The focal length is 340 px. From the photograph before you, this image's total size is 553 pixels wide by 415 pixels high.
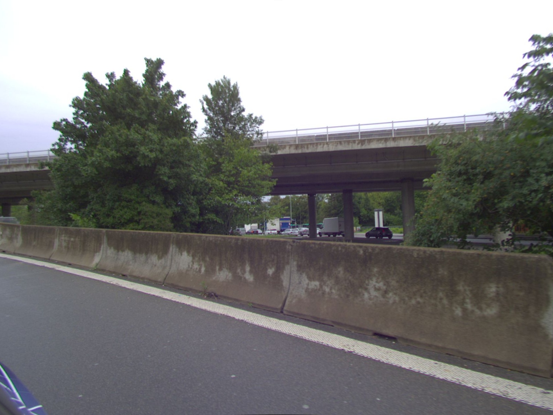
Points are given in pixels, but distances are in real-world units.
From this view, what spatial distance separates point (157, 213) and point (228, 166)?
5.31m

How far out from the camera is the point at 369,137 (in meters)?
24.6

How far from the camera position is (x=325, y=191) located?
1730 inches

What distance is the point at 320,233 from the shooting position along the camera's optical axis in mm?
58646

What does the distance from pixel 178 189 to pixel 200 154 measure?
5.01ft

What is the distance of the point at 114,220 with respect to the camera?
11.9m

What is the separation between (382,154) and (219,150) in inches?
542

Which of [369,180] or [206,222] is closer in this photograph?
[206,222]

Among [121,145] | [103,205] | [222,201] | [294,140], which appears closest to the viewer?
[121,145]

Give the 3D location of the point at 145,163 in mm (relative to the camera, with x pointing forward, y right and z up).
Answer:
(11139, -4205, 1375)

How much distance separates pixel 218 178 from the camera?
1602 cm

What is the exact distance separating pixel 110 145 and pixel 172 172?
220 cm

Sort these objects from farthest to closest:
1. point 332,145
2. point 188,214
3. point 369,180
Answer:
point 369,180 → point 332,145 → point 188,214

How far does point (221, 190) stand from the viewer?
50.5ft

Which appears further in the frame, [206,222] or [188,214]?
[206,222]

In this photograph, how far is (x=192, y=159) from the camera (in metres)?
13.0

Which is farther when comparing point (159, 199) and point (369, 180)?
point (369, 180)

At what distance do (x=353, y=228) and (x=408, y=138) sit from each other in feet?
68.5

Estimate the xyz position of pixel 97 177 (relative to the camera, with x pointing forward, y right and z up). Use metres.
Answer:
(11.26, -5.81, 0.95)

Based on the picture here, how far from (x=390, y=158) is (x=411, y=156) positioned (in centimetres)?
155

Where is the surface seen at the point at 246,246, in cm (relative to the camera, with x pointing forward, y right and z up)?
(545, -47, -60)

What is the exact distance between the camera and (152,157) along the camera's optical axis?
35.9 feet

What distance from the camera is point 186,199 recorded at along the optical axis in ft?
45.1
